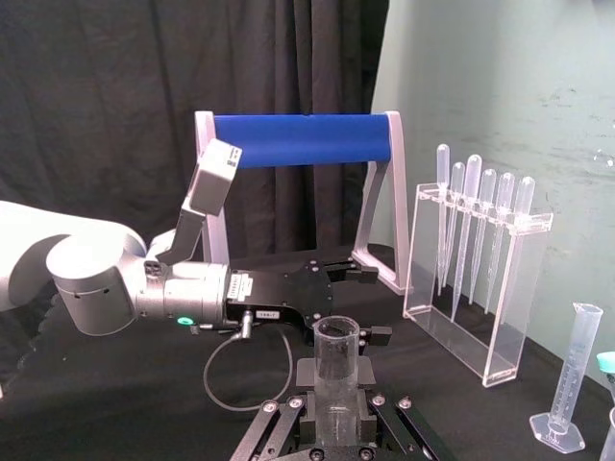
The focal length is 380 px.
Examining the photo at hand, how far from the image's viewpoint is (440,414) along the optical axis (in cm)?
37.1

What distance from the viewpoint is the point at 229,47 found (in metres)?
1.07

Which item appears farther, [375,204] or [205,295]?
[375,204]

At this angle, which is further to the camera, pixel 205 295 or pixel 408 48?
pixel 408 48

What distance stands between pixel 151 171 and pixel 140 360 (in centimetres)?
87.4

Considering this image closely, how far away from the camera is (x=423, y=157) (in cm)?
111.4

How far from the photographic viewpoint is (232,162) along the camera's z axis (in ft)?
0.89

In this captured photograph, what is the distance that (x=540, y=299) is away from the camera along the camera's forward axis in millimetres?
777

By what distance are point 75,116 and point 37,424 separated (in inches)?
40.85

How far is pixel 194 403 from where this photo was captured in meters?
0.39

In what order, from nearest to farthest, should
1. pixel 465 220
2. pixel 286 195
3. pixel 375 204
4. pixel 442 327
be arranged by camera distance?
pixel 465 220, pixel 442 327, pixel 375 204, pixel 286 195

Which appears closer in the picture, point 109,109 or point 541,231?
point 541,231

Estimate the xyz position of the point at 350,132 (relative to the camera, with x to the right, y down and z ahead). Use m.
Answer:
(0.056, -0.151, 0.547)

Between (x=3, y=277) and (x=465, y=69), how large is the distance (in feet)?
3.22

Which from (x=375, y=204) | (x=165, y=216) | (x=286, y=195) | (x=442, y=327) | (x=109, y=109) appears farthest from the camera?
(x=165, y=216)

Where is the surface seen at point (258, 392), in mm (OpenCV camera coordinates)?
(-56, 167, 404)

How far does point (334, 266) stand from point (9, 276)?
330 millimetres

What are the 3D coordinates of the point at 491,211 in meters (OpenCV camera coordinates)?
(0.188, -0.026, 0.392)

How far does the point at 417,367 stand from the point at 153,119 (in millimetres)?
1058

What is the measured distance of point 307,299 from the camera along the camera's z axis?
1.139 ft

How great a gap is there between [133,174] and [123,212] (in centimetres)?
13.4

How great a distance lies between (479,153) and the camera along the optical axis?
90.2 cm

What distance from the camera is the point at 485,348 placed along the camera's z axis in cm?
46.2
